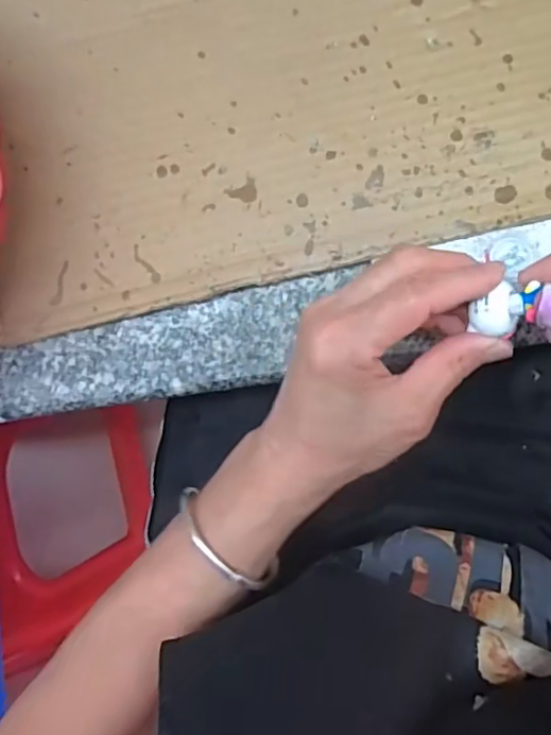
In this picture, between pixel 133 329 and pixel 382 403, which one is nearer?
pixel 382 403

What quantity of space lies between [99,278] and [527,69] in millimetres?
259

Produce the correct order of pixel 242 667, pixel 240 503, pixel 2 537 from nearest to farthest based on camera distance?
pixel 242 667 < pixel 240 503 < pixel 2 537

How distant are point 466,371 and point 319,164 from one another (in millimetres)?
140

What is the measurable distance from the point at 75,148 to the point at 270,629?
0.263 meters

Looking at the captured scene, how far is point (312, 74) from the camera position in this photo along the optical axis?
31.6 centimetres

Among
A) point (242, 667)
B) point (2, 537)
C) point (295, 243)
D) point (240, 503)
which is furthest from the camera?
point (2, 537)

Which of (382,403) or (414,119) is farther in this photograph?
(414,119)

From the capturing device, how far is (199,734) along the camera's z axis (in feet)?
0.707

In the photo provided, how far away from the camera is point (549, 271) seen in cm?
23.5

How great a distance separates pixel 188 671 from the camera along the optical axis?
237 mm

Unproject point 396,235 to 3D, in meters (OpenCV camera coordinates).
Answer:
(0.064, -0.070, 0.309)

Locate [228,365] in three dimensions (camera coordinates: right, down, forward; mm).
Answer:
(-25, -2, 339)

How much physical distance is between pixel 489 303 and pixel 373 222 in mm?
91

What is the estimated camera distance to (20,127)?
1.112 ft

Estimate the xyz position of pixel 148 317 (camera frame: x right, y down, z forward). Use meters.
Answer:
(-0.070, -0.029, 0.343)

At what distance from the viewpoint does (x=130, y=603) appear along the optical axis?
0.980 ft

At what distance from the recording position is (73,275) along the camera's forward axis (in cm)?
33.6

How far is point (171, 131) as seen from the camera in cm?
32.7

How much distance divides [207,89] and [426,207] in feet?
0.450

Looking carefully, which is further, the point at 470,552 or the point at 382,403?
the point at 470,552

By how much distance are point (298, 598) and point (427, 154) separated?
0.742 feet

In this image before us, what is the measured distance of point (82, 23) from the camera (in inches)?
13.11
